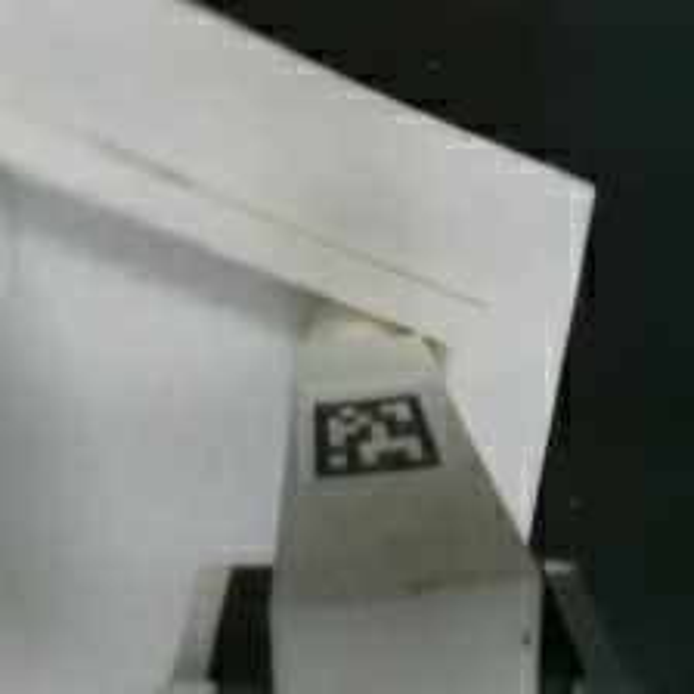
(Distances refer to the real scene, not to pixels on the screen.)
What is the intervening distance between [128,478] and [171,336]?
3.0 centimetres

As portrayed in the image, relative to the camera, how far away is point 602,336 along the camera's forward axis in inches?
5.81

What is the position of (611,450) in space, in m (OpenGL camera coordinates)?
(0.081, -0.019, -0.153)

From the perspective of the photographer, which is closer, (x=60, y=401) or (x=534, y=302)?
(x=534, y=302)

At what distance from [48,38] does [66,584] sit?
0.322ft

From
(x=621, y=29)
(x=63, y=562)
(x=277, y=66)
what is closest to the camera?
(x=277, y=66)

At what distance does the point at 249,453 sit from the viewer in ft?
0.494

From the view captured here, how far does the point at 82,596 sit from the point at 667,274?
18.9 cm

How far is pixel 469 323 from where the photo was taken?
0.118m

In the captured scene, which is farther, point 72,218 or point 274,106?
point 72,218

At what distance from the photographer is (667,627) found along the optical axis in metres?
0.163

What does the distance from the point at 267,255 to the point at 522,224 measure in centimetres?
6.0

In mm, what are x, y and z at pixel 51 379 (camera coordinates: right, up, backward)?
(-90, -6, -146)

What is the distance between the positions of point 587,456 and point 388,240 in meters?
0.083

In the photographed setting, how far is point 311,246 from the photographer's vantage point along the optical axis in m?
0.115

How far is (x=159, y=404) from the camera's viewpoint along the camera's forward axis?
14.8cm

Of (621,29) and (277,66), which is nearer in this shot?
(277,66)

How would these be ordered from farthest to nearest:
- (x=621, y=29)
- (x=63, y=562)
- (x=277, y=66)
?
(x=63, y=562) → (x=621, y=29) → (x=277, y=66)

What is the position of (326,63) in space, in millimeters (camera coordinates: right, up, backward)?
(-7, 43, -135)

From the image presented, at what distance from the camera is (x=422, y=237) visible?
0.377 ft

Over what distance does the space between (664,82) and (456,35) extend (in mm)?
59

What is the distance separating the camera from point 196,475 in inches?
5.97

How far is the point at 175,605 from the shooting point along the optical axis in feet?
0.520
